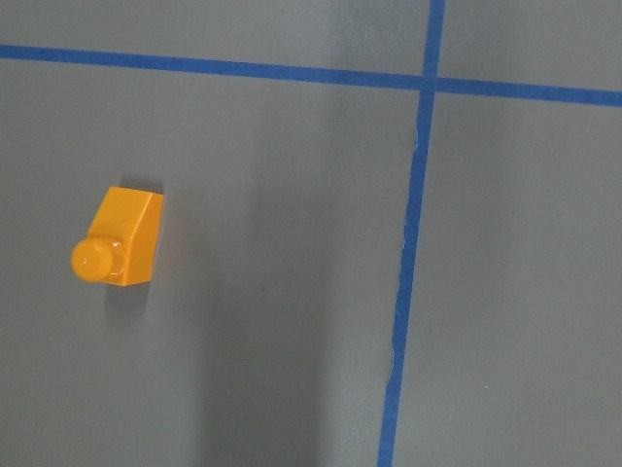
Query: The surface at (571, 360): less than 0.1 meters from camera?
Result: no
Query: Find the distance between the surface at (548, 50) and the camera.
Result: 30.0 centimeters
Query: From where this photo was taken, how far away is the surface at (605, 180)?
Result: 29.7 centimeters
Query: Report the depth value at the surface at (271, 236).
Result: 31.6 centimeters
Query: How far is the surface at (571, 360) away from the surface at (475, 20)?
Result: 23.7 centimeters
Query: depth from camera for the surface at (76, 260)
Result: 27.1 centimeters
